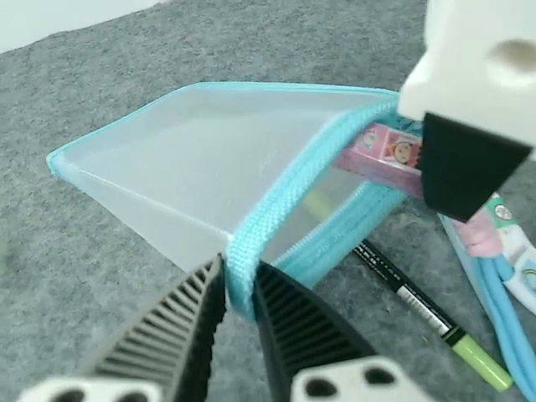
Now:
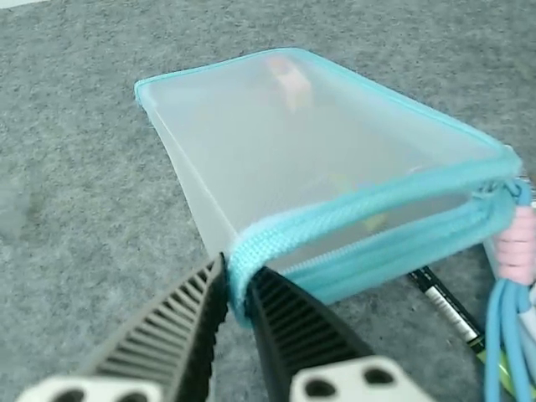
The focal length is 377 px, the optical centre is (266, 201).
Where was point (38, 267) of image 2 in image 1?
[20, 313]
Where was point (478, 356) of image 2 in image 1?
[454, 349]
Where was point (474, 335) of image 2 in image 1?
[447, 328]
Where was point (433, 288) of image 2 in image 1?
[403, 287]
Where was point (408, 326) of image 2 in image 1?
[383, 327]
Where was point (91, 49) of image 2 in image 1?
[58, 93]
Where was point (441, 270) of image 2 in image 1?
[411, 269]
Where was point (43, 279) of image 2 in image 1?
[27, 324]
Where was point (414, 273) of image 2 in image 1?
[383, 274]
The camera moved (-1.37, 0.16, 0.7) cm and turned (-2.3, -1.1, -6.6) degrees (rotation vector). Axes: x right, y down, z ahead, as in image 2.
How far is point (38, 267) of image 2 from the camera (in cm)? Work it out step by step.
Match in image 1: (20, 313)
Lens distortion: small
Corrected for the turn = (20, 313) rotated by (2.3, 1.1, 6.6) degrees = (22, 268)
Parallax in x = 22 − 38 = -16 px
Pixels from centre = 22 − 266 = -244 px
Depth = (focal length × move right − pixels from centre × move ahead) / parallax = (377 × (-1.37) − (-244) × 0.7) / (-16) = (-516.49 − (-170.8)) / (-16) = -345.69 / (-16) = 21.6 cm
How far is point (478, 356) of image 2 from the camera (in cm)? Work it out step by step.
Match in image 1: (454, 349)
Lens distortion: small
Corrected for the turn = (454, 349) rotated by (2.3, 1.1, 6.6) degrees = (443, 354)
Parallax in x = 443 − 478 = -35 px
Pixels from centre = 443 − 266 = 177 px
Depth = (focal length × move right − pixels from centre × move ahead) / parallax = (377 × (-1.37) − 177 × 0.7) / (-35) = (-516.49 − 123.9) / (-35) = -640.39 / (-35) = 18.3 cm
